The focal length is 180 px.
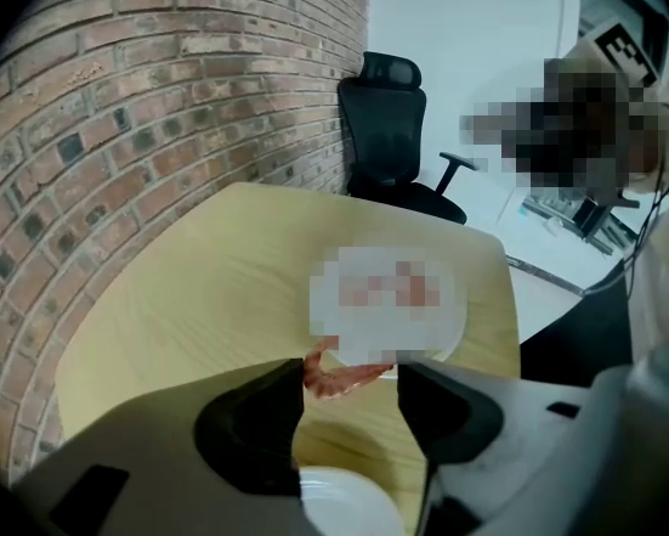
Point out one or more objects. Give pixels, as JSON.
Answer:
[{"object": "small plate", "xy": [344, 518]}, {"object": "single pink shrimp", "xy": [342, 377]}]

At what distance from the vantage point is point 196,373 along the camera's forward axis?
140mm

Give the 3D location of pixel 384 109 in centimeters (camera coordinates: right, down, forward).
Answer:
(23.6, -79.6, 72.8)

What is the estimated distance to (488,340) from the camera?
137 millimetres

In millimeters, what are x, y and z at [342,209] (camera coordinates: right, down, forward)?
(13, -97, 296)

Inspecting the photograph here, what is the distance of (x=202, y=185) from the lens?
372 mm

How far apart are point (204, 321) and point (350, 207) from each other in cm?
26.6

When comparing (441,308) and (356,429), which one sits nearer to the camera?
(356,429)

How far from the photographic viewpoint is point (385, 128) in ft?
2.559

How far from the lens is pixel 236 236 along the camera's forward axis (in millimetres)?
272

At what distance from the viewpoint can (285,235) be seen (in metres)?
0.262

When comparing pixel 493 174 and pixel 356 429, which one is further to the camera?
pixel 493 174

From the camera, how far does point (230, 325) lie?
0.173 m

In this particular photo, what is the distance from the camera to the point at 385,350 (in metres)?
0.145

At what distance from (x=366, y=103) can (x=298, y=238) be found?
882 mm

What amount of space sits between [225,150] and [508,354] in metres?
0.644

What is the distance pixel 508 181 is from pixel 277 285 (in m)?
1.443

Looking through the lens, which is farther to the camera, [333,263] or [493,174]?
[493,174]
